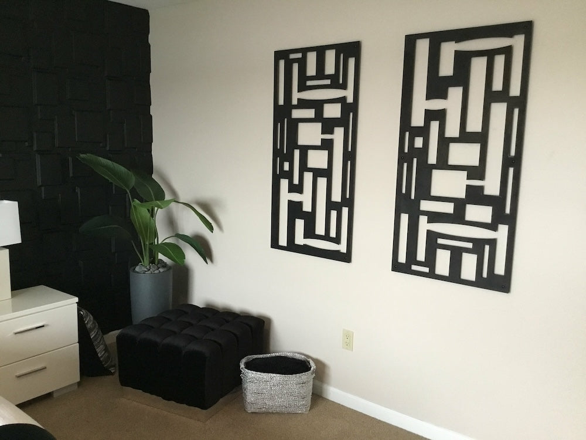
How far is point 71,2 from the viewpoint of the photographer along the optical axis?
283cm

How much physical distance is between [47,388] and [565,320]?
2.45 metres

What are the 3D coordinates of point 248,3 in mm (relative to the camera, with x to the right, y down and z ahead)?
(-249, -1202, 2775)

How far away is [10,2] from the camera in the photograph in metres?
2.58

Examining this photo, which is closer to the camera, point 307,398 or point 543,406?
point 543,406

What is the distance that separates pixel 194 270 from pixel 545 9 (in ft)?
7.83

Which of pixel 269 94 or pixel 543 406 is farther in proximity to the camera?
pixel 269 94

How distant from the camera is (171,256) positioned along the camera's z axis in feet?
9.45

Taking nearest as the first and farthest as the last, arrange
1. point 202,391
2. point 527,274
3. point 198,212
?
1. point 527,274
2. point 202,391
3. point 198,212

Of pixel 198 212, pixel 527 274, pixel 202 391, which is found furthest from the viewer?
pixel 198 212

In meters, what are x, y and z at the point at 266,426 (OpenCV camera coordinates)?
(-0.13, 1.00, 2.43)

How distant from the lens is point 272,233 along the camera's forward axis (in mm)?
2803

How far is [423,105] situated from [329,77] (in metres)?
0.52

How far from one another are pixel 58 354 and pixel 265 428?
1144 millimetres

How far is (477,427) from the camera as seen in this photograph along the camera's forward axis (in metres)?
2.24

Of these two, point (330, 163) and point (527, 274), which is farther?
point (330, 163)

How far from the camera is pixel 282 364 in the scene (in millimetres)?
2645

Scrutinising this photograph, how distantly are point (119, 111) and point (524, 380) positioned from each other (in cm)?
268

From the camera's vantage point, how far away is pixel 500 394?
7.10ft

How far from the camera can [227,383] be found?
8.43 feet

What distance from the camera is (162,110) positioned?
328 cm

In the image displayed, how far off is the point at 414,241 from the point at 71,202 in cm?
198

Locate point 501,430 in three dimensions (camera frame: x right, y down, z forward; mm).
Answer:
(909, 919, 2182)
